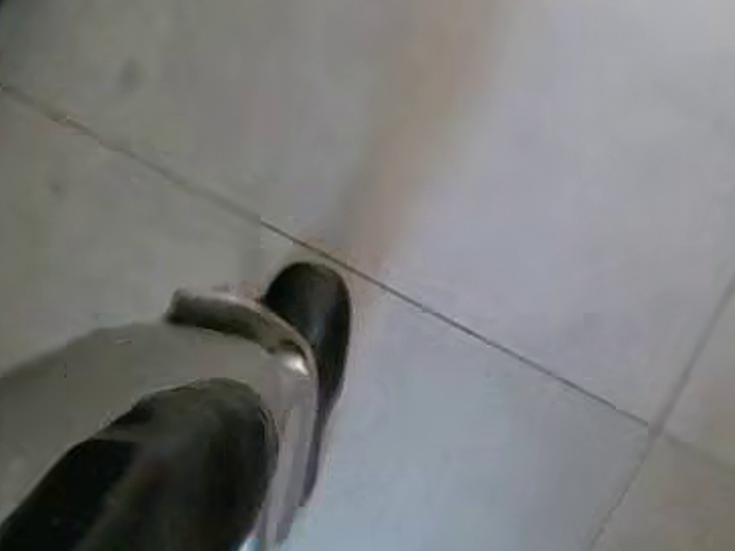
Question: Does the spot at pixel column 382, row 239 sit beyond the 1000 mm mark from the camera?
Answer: Nope

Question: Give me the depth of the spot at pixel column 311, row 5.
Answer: 645 mm

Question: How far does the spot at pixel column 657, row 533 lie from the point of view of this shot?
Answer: 643 mm

